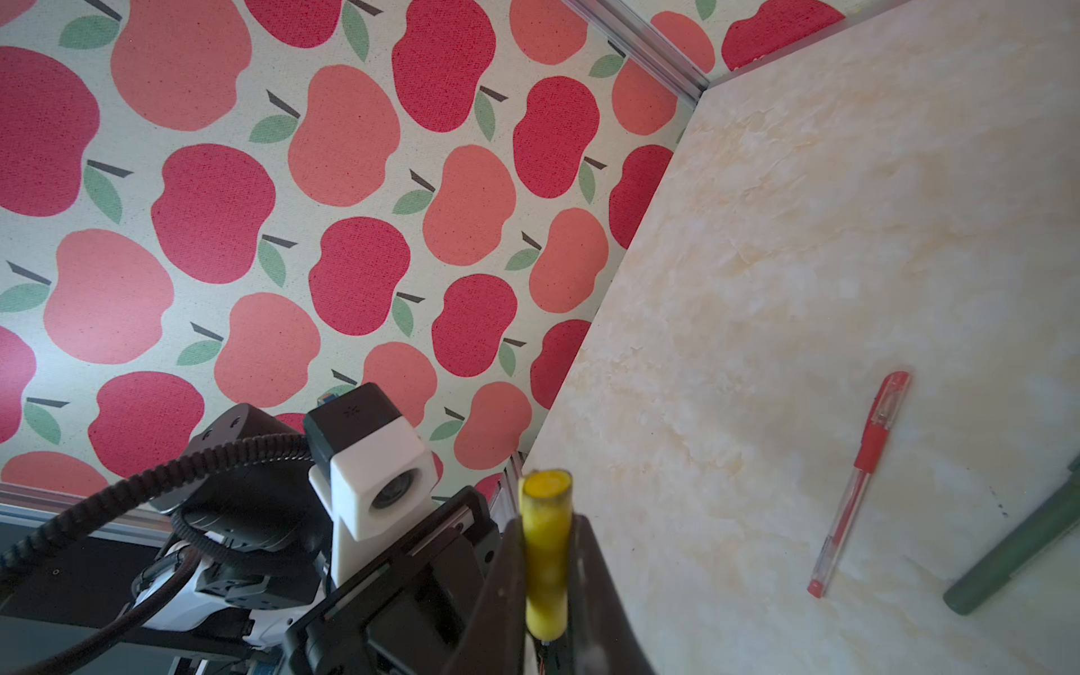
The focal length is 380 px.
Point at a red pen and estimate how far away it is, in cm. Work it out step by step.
Pixel: (894, 387)
Endpoints: (812, 594), (899, 371)
Apparent span = √((899 − 812)² + (594 − 371)²) = 239 px
True span ≈ 15.3 cm
Depth = focal length × true span / apparent span = 380 × 15.3 / 239 = 24.3 cm
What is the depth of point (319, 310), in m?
0.611
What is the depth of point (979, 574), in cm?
19.3
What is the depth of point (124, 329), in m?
0.546
